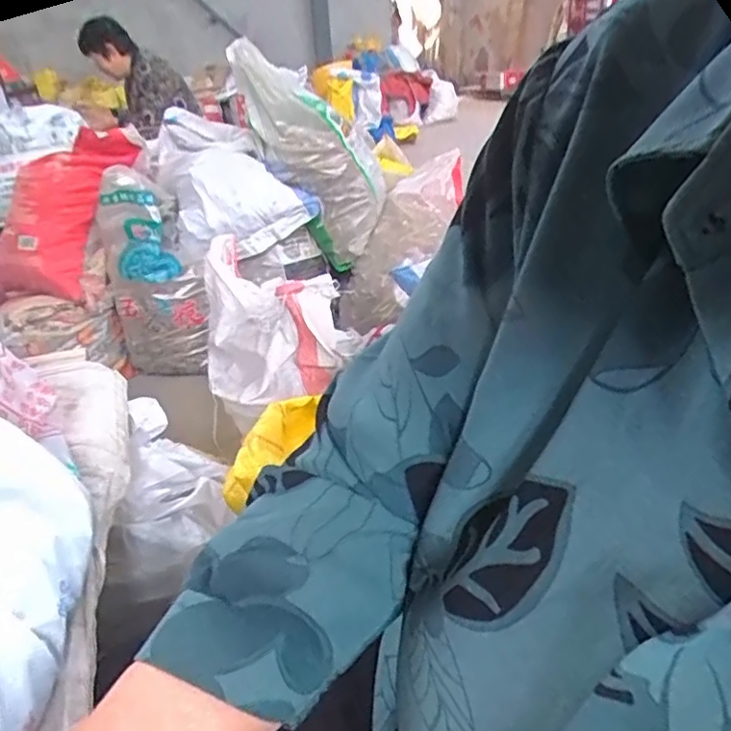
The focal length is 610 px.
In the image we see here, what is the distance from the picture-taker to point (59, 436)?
2.024 ft

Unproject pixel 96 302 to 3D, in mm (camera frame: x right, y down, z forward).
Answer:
(-703, -165, 1603)

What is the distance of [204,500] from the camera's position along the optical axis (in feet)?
2.673

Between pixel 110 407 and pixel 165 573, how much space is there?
209 millimetres

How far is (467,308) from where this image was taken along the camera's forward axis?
0.264 meters

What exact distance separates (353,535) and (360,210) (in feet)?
5.029

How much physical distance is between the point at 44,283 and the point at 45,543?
55.78 inches

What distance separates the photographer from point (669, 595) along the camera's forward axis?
180 mm

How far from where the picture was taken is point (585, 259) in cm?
22.2

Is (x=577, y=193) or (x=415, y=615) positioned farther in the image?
(x=415, y=615)

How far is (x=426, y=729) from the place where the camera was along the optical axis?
10.30 inches

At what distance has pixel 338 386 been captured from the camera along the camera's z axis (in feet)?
1.147

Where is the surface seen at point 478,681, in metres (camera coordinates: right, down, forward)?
(0.045, 0.126, 0.245)

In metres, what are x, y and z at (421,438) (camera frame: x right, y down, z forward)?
(0.026, 0.034, 0.288)

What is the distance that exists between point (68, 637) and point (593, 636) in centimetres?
36.5

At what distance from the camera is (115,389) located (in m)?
0.743

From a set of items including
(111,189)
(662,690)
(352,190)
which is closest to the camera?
(662,690)

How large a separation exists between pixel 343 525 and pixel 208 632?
8.0cm

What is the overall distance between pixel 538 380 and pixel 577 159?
83 millimetres

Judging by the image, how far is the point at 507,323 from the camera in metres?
0.239

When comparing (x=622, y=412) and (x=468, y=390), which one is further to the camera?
(x=468, y=390)

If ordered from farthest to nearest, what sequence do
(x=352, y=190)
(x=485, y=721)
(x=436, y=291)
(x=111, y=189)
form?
(x=352, y=190) > (x=111, y=189) > (x=436, y=291) > (x=485, y=721)

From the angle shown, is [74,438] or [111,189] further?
[111,189]
